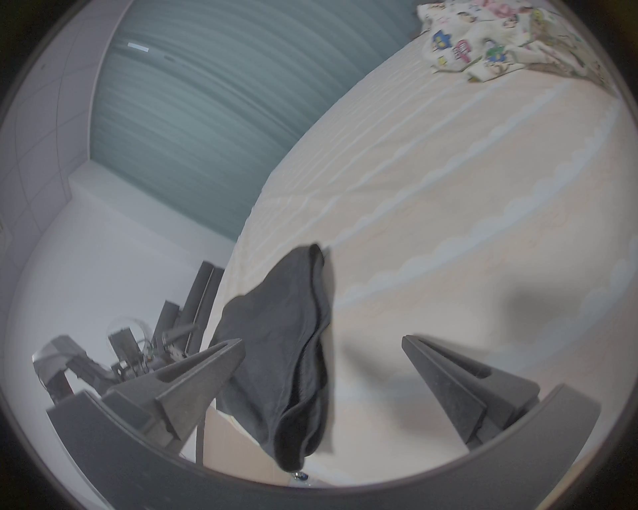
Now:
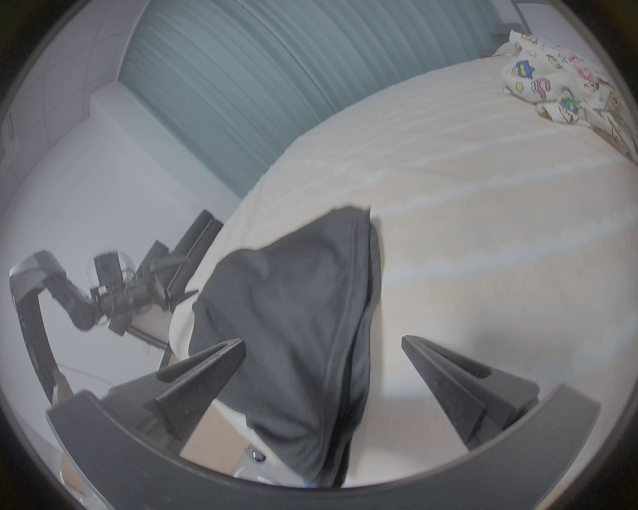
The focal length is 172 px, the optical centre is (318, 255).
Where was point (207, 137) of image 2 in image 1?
[189, 193]
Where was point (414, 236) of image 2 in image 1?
[359, 257]
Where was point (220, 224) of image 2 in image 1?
[221, 271]
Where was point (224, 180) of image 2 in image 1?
[215, 229]
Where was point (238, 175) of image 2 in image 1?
[227, 221]
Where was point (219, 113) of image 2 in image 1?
[194, 169]
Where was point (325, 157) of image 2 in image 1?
[292, 192]
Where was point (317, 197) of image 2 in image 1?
[289, 235]
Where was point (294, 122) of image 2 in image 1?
[264, 159]
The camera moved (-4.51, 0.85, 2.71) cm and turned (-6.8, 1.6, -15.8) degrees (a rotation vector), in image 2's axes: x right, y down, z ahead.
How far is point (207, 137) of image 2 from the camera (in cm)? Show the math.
Match in image 1: (189, 193)
Lens distortion: too large to triangulate
Depth ≈ 149.2 cm
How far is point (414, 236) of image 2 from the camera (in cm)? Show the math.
Match in image 1: (359, 257)
Lens distortion: too large to triangulate
Depth ≈ 13.2 cm
